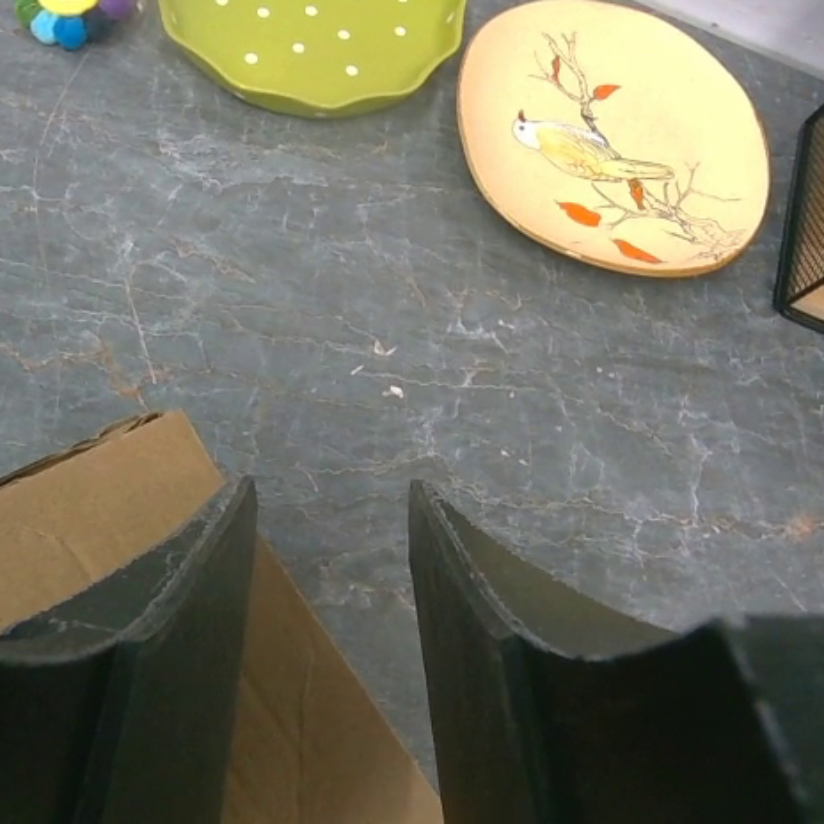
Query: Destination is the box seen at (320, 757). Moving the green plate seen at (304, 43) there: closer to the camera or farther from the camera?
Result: closer
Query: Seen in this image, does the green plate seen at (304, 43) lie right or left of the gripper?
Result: left
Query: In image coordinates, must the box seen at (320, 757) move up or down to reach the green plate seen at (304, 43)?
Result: up
